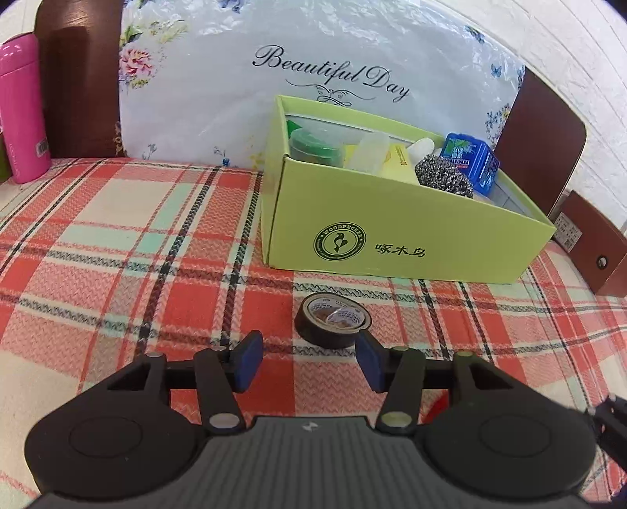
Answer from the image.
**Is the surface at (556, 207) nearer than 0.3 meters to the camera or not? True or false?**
False

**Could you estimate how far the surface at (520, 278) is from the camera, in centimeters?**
Approximately 29.4 centimeters

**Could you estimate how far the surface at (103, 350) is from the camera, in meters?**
Approximately 0.135 meters

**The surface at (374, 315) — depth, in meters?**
Approximately 0.204 meters

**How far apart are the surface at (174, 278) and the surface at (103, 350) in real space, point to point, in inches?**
Approximately 2.8 inches

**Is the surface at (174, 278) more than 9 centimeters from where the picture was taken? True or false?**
True

